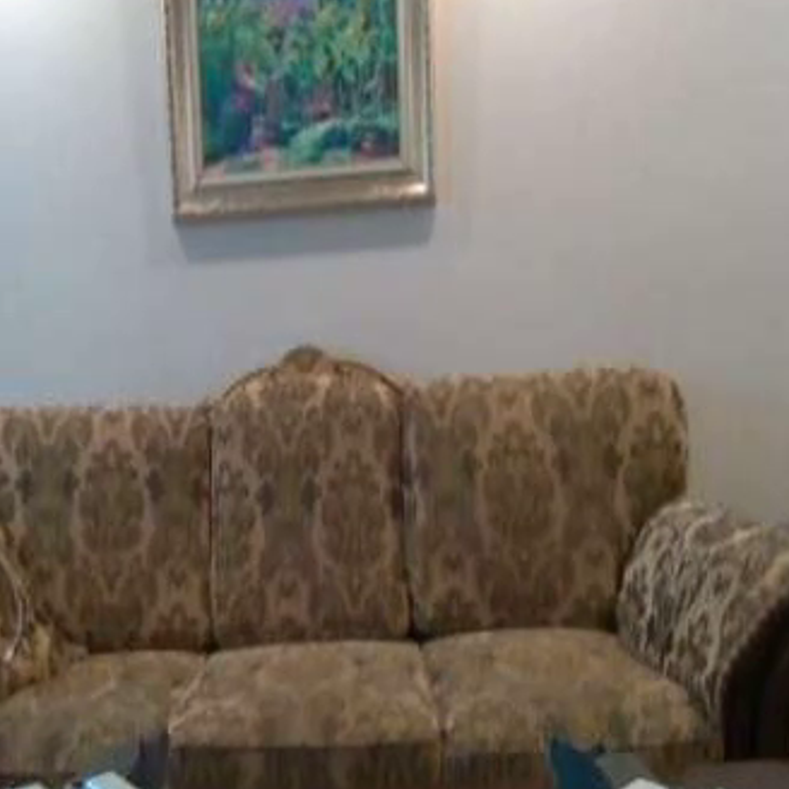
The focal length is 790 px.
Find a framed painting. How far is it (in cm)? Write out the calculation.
Location: (294, 13)
Opposite edges: (170, 69), (429, 54)
Size in the image = √((429 − 170)² + (69 − 54)²) = 259 px
Physical size ≈ 77.0 cm
Distance from the camera = focal length × physical size ÷ size in the image = 790 × 77.0 ÷ 259 = 234.9 cm
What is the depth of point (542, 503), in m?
2.020
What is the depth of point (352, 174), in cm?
233.0
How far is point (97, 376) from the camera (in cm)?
242.8
